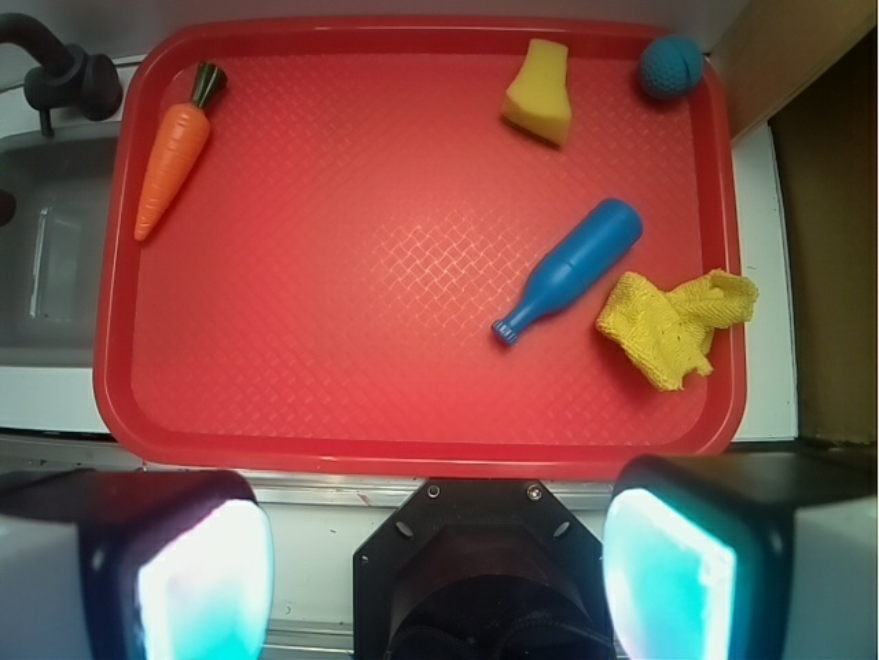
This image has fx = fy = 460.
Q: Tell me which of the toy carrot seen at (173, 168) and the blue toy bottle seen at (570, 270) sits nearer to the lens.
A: the blue toy bottle
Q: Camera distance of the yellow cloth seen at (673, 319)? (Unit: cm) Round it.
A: 26 cm
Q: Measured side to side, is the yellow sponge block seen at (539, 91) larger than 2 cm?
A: yep
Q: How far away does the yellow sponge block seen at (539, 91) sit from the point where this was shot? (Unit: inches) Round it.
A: 11 in
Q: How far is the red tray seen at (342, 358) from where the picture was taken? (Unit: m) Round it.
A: 0.31 m
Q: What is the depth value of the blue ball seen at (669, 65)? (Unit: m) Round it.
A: 0.28 m
